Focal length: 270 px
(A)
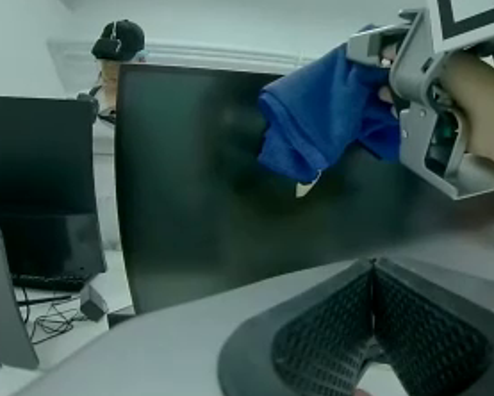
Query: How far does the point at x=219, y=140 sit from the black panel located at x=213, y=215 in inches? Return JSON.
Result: {"estimate_in": 2.8}
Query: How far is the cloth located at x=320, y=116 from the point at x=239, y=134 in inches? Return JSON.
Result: {"estimate_in": 3.1}
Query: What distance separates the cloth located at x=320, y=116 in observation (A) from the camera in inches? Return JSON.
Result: {"estimate_in": 9.2}
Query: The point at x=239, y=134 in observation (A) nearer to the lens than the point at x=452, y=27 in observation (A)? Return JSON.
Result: {"estimate": false}
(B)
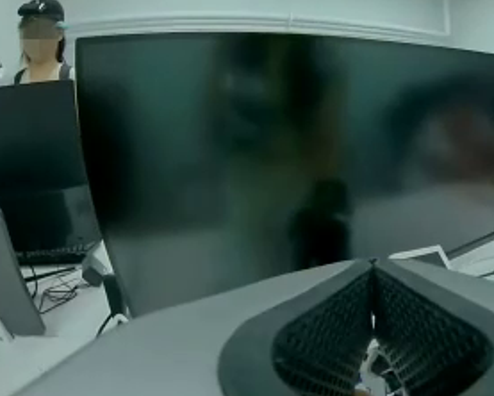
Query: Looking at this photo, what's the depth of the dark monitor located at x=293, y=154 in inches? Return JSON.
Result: {"estimate_in": 12.0}
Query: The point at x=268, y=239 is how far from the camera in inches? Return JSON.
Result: {"estimate_in": 13.4}
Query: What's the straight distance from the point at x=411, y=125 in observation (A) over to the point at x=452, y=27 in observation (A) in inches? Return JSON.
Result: {"estimate_in": 3.1}
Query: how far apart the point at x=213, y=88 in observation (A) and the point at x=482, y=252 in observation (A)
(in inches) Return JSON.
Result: {"estimate_in": 17.3}
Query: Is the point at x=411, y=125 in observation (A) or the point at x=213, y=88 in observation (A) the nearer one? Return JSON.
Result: {"estimate": "point at x=411, y=125 in observation (A)"}
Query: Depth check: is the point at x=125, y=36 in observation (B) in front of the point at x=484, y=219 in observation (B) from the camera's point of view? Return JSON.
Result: {"estimate": true}
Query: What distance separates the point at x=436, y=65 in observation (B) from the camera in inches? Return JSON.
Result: {"estimate_in": 10.5}
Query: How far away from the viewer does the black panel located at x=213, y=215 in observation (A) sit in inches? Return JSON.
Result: {"estimate_in": 11.0}
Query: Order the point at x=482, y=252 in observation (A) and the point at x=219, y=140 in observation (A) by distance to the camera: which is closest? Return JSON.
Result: {"estimate": "point at x=219, y=140 in observation (A)"}
